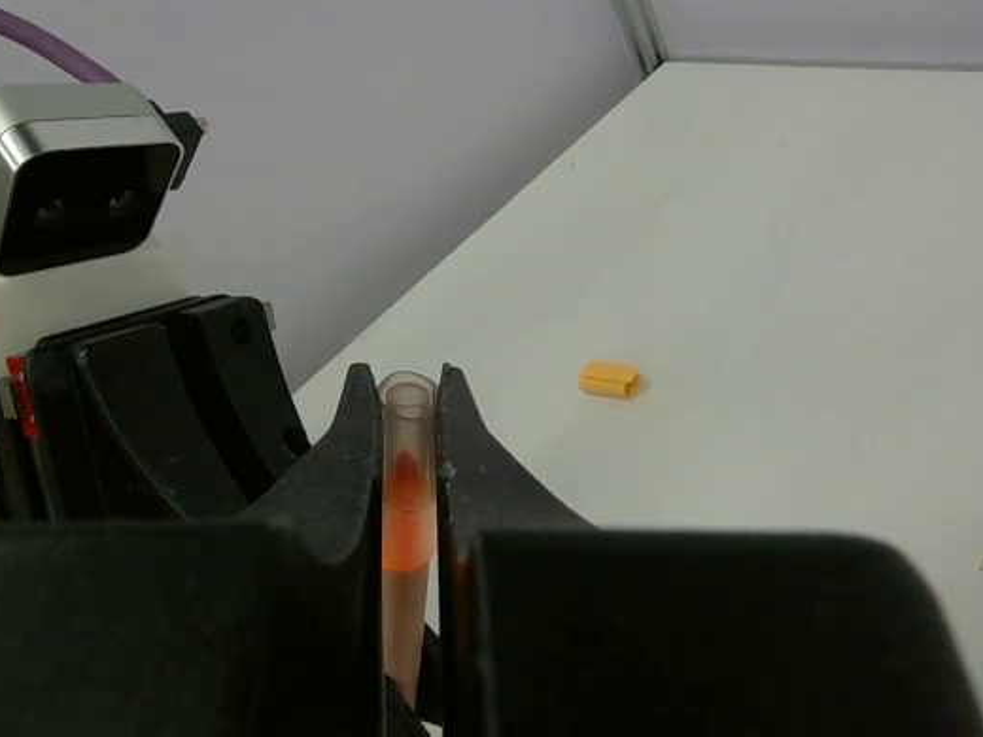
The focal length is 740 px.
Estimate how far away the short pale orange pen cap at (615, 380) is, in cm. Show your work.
Actual size ≈ 4.1 cm
Endpoints: (581, 375), (637, 384)
Size in the image = √((637 - 581)² + (384 - 375)²) = 57 px
Distance from the camera = focal length × actual size / size in the image = 740 × 4.1 / 57 = 53.2 cm
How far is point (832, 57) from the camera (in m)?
0.73
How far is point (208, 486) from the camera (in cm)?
17.0
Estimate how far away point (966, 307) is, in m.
0.45
